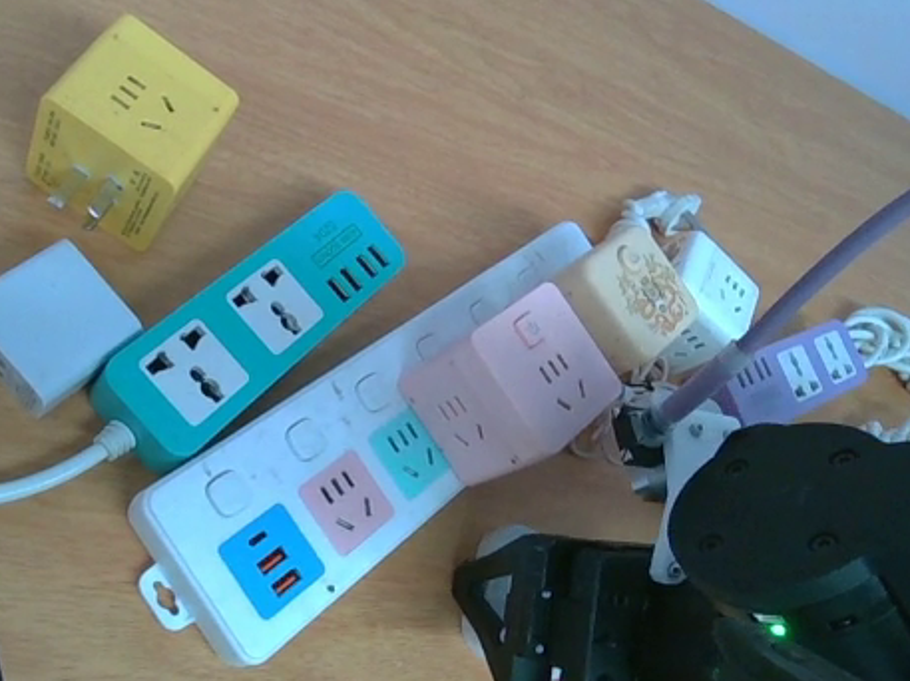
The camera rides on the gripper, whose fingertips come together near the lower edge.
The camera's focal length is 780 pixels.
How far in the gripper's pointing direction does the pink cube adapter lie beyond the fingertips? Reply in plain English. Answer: Only counting the approach direction, the pink cube adapter is forward of the fingertip plane by 8.2 inches.
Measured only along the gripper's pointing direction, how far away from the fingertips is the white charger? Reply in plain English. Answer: The forward offset of the white charger from the gripper's fingertips along the gripper's axis is 7.8 inches.
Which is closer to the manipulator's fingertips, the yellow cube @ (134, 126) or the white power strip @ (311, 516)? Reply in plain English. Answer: Between the yellow cube @ (134, 126) and the white power strip @ (311, 516), my fingertips are closest to the white power strip.
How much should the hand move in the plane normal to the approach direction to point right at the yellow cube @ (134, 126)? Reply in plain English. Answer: The sideways and vertical offset from the gripper's axis to the yellow cube @ (134, 126) is 3.3 inches left and 1.3 inches up.
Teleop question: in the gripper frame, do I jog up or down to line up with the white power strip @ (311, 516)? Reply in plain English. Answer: In the gripper's own frame, pointing straight at the white power strip @ (311, 516) requires the gripper to move down.
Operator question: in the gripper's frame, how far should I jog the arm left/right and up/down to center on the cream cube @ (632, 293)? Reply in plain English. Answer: Aligning the claw with the cream cube @ (632, 293) in the tool frame takes 5.1 inches right and 1.8 inches down.
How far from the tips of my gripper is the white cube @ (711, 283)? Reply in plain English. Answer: The white cube @ (711, 283) lies roughly 16.5 inches from the fingertips.
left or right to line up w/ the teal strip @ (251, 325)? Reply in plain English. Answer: To line up with the teal strip @ (251, 325), the gripper must shift left.
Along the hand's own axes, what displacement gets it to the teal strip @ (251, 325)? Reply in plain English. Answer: Using the gripper's own axes, the move from the fingertips to the teal strip @ (251, 325) is 1.7 inches left, 1.9 inches down and 9.3 inches forward.
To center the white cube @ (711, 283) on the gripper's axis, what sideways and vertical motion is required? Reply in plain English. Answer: In the gripper's own frame, pointing the fingers straight at the white cube @ (711, 283) calls for a shift of 8.1 inches right and 2.7 inches down.
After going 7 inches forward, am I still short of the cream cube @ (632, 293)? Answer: Yes.
